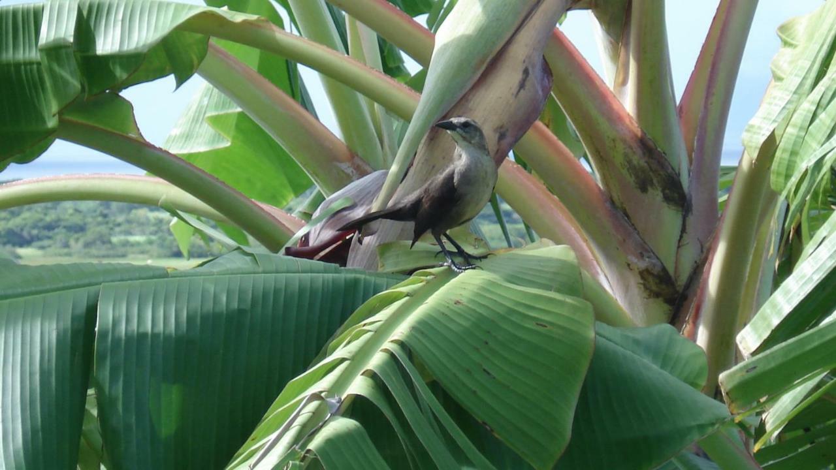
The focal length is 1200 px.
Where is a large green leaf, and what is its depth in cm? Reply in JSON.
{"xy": [235, 149], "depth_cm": 198.6}
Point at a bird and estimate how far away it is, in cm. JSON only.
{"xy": [447, 193], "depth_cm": 126.8}
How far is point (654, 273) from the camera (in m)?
1.471
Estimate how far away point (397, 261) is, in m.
1.277
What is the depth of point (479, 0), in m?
1.298
